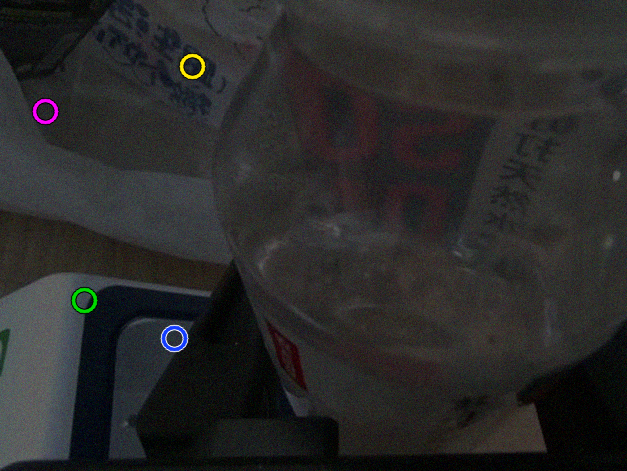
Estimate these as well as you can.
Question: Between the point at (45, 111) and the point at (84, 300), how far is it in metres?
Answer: Around 0.135 metres.

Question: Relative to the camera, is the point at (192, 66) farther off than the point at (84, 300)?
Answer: Yes

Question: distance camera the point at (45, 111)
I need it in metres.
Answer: I'd estimate 0.233 metres.

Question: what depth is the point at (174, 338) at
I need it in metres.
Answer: I'd say 0.166 metres.

